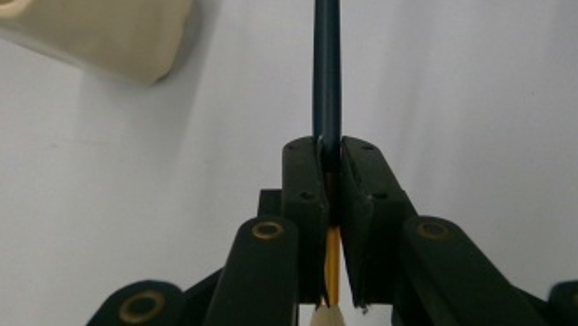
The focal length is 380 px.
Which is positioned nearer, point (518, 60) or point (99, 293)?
point (518, 60)

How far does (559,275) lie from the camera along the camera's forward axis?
0.623ft

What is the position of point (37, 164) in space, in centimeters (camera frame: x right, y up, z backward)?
(-18.1, -0.1, -27.5)

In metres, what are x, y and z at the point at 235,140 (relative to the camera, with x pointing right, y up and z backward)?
(-0.033, 0.014, -0.238)

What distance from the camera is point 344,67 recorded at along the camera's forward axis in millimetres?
224

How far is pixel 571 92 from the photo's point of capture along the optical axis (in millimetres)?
194

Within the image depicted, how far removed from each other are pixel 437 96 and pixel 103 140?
0.218 metres

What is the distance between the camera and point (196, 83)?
248 mm

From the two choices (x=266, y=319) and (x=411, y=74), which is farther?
(x=411, y=74)

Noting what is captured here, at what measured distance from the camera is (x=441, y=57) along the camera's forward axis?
0.692 ft

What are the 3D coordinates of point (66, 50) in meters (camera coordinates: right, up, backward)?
(-0.108, 0.055, -0.182)

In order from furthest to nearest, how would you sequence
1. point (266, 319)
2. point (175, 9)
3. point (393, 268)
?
point (175, 9)
point (393, 268)
point (266, 319)

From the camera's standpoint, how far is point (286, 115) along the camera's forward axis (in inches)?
9.09

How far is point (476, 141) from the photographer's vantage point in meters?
0.204

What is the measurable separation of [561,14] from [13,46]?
1.205 feet

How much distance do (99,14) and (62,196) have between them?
146 millimetres

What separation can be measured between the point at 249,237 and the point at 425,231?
0.107 feet

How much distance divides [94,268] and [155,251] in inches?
1.89

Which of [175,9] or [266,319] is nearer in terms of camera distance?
[266,319]

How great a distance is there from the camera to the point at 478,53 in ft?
0.677

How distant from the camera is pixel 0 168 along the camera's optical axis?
28.2 cm

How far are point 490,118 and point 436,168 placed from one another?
1.52 inches

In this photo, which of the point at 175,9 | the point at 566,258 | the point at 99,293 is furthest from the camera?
the point at 99,293
